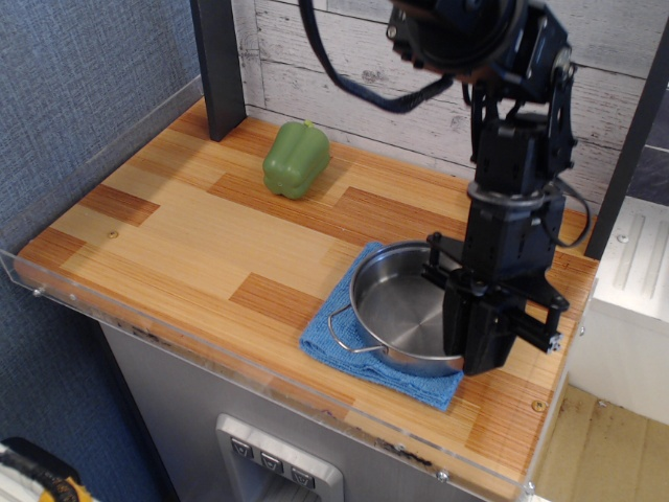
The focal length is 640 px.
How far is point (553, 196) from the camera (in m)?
0.34
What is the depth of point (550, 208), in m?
0.34
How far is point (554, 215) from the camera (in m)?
0.35
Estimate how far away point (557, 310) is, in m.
0.32
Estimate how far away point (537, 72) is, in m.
0.28
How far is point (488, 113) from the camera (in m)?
0.34
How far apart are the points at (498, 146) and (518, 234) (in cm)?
4.9
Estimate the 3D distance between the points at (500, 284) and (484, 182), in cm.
5.5
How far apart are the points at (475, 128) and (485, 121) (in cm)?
1.2
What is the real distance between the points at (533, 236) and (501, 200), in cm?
3.7
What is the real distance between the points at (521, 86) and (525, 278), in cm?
11.3
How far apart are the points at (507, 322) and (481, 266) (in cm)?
3.4
